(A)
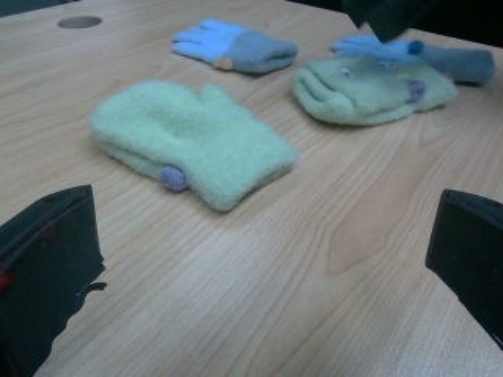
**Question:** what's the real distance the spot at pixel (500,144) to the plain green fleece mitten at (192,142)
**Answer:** about 20.2 centimeters

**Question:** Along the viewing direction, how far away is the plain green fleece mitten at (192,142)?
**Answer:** about 18.7 centimeters

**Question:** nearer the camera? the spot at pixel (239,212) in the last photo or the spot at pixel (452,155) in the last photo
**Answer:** the spot at pixel (239,212) in the last photo

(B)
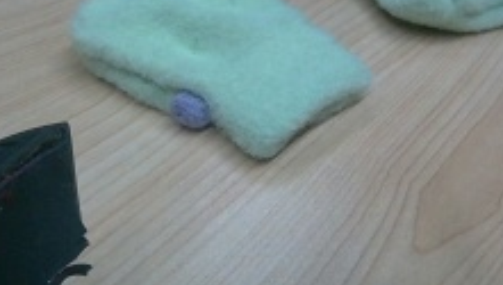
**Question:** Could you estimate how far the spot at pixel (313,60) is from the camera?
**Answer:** about 18.5 centimeters

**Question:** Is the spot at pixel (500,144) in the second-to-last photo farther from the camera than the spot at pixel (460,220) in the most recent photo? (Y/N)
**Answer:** Y

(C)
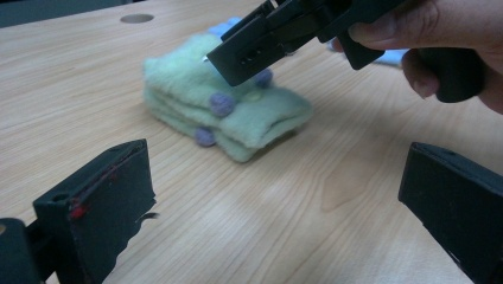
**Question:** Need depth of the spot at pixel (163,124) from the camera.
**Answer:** about 20.0 centimeters

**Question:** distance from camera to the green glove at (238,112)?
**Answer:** about 16.8 centimeters

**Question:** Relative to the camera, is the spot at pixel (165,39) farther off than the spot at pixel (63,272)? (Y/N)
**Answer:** Y

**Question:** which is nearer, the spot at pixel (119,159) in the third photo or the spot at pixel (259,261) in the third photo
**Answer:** the spot at pixel (119,159) in the third photo

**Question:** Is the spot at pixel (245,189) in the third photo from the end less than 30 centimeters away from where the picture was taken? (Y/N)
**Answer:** Y

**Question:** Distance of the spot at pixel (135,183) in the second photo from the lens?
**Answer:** about 16.5 centimeters

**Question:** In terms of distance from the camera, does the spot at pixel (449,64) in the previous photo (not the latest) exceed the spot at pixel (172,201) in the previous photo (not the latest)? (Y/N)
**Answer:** Y

